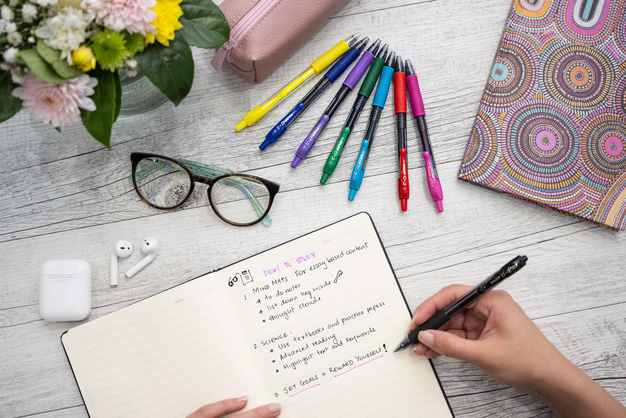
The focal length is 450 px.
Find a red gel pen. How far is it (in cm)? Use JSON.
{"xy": [401, 130], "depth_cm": 40.6}
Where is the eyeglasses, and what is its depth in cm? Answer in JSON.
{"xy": [220, 181], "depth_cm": 40.2}
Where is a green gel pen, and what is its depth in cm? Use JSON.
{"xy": [354, 113], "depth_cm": 40.8}
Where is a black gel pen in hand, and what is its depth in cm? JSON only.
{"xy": [463, 301], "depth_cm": 34.4}
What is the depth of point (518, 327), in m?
0.352
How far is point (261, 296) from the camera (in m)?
0.387
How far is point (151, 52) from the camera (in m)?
0.305
